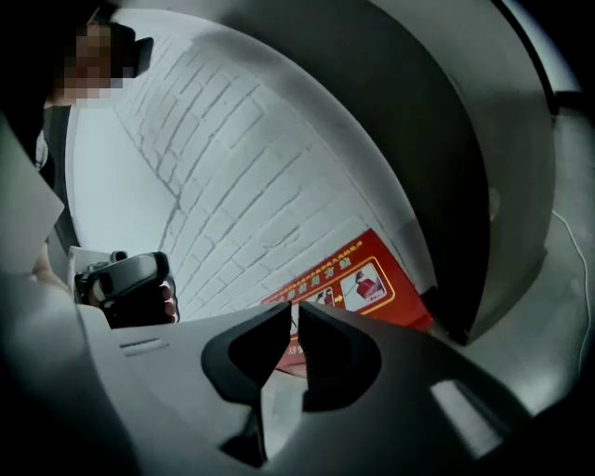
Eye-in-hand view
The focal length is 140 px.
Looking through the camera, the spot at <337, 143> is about 0.254 meters away.
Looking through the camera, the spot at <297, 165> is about 0.286 meters away.
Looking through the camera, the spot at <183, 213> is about 0.364 meters away.
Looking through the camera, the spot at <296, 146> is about 0.269 meters away.
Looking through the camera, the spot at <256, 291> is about 0.459 meters away.
